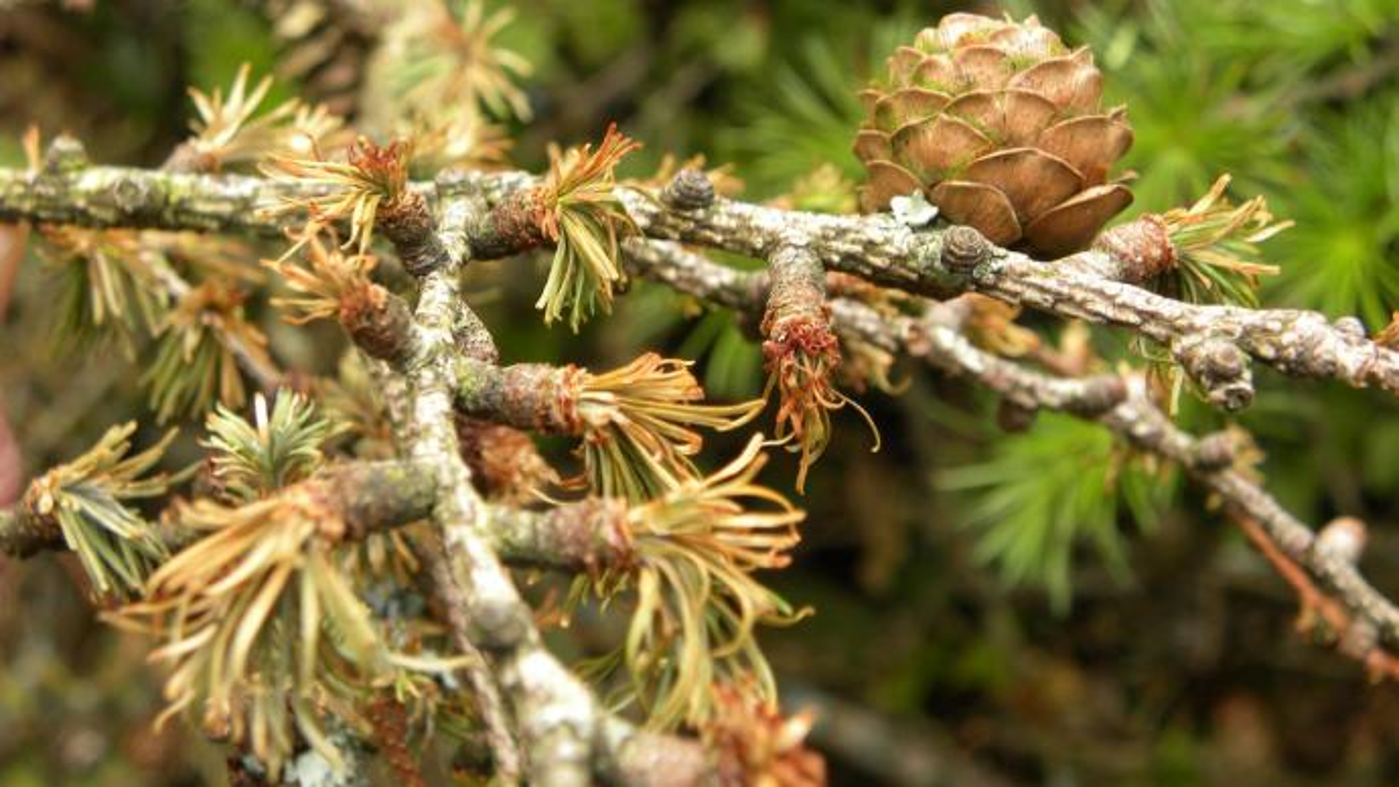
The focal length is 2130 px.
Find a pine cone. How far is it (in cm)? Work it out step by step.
Position in the image: (996, 134)
Edge pixels: (866, 90), (1130, 191)
Size in the image = √((1130 - 866)² + (191 - 90)²) = 283 px
Real size ≈ 2.5 cm
Distance = focal length × real size / size in the image = 2130 × 2.5 / 283 = 18.8 cm
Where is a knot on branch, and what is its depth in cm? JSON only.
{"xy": [1217, 370], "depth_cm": 17.5}
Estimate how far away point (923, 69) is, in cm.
19.4
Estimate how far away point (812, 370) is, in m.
0.175
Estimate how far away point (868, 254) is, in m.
0.190
